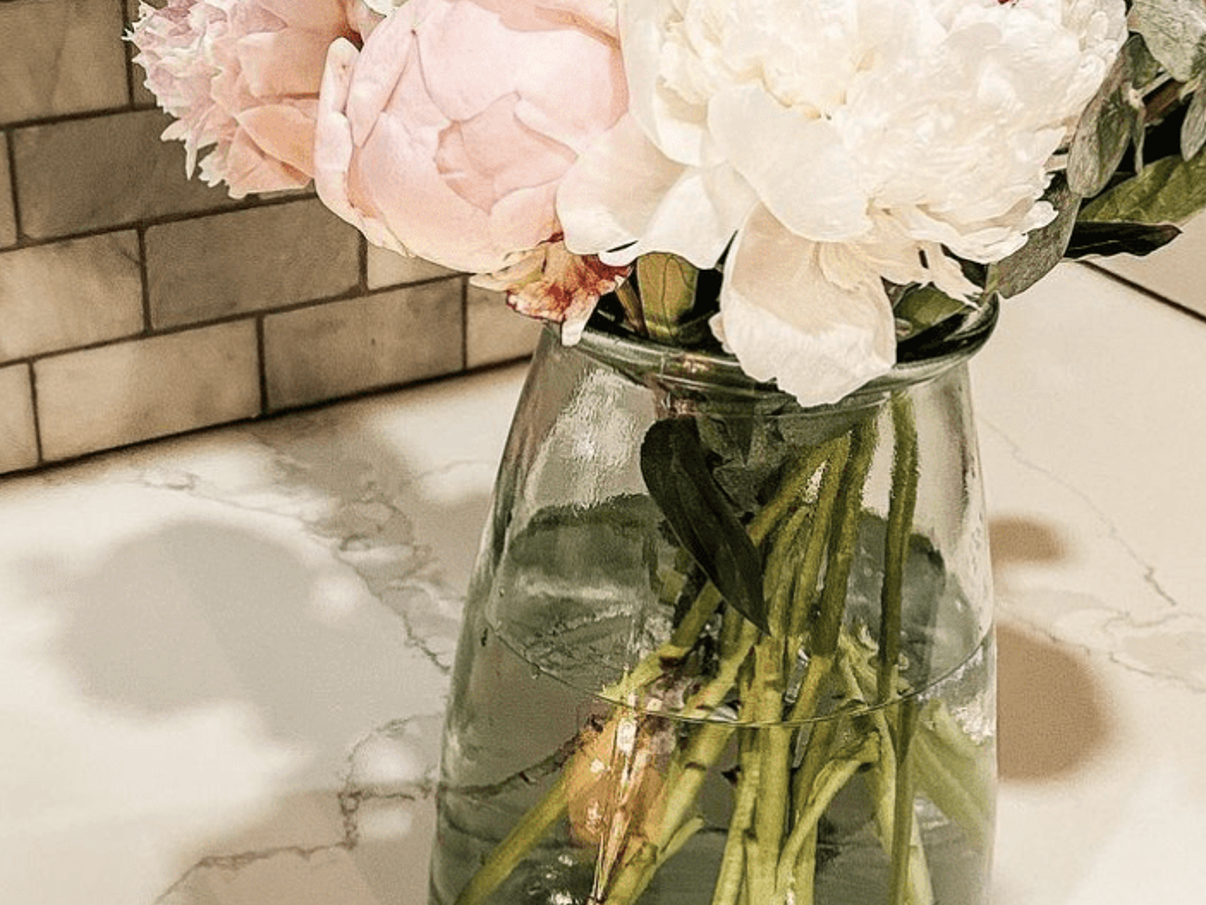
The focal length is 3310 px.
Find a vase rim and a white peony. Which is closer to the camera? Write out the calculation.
Vase rim: at (743, 380), depth ≈ 91.9 cm
White peony: at (847, 86), depth ≈ 80.1 cm
Comparison: 80.1 < 91.9
Closer: white peony
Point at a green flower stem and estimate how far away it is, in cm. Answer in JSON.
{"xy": [895, 703], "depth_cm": 98.9}
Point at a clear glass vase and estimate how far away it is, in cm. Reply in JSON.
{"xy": [722, 732], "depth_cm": 97.4}
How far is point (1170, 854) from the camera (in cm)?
115.9
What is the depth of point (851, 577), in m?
0.98
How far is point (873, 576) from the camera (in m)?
0.99
